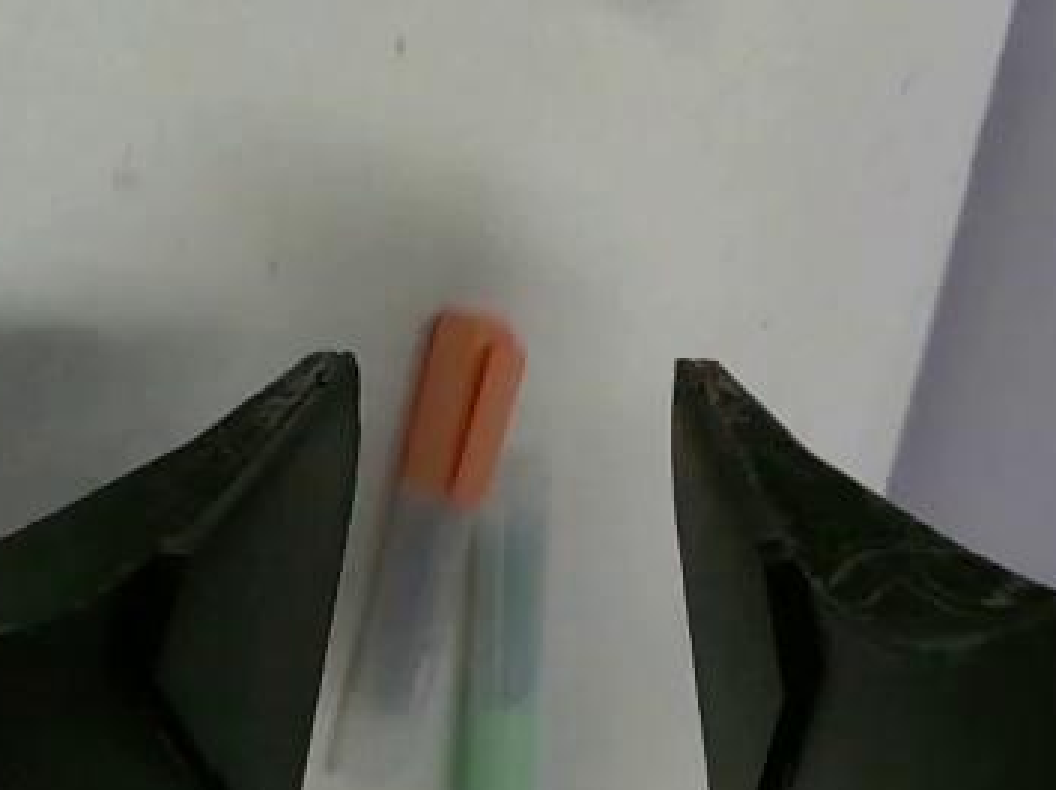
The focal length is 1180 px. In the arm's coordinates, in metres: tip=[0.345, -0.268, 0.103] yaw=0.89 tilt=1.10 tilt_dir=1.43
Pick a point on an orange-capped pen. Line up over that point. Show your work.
Orange-capped pen: at (460, 406)
Where the gripper would land: (73, 244)
Gap right in the image: about 0.084 m
Gap up in the image: about -0.070 m
Image right, in the arm's axes = (cos(yaw), sin(yaw)) = (cos(0.89), sin(0.89)) = (0.629, 0.777)
Image up, in the arm's axes = (-sin(yaw), cos(yaw)) = (-0.777, 0.629)
Move = gap right * image right + gap up * image up = 0.084 * (0.629, 0.777) + (-0.070) * (-0.777, 0.629) = (0.107, 0.021) m
New position = tip + move = (0.345, -0.268) + (0.107, 0.021) = (0.452, -0.247) m
Length of the move = sqrt(0.107^2 + 0.021^2) = 0.109 m
Lined up before moving (within 0.02 m)? 0.109 >= 0.02, so no
